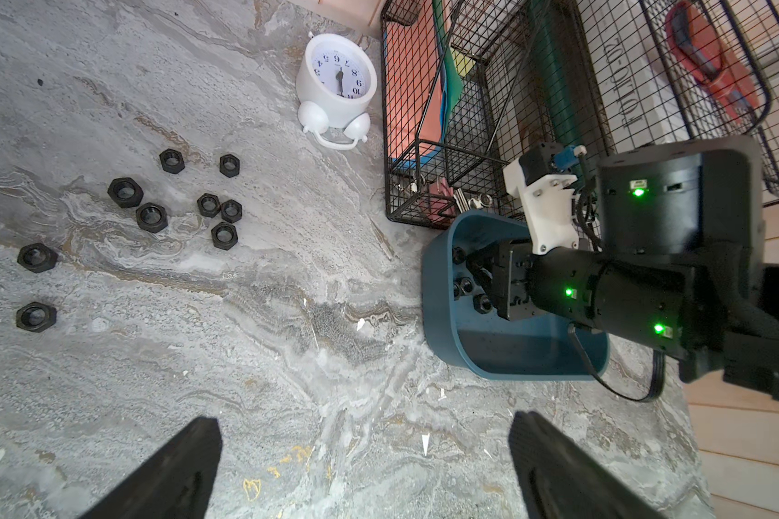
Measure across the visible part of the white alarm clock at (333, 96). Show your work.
Actual size ≈ 11.9 cm
Edge pixels: (325, 146), (344, 38)
Apparent size = √((344 - 325)² + (146 - 38)²) = 110 px
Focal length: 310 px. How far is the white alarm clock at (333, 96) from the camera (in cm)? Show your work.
Depth = focal length × actual size / apparent size = 310 × 11.9 / 110 = 33.5 cm
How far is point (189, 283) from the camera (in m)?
0.26
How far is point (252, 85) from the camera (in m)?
0.33
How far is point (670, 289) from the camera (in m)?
0.18
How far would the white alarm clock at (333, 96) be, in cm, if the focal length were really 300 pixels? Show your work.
Depth = focal length × actual size / apparent size = 300 × 11.9 / 110 = 32.5 cm
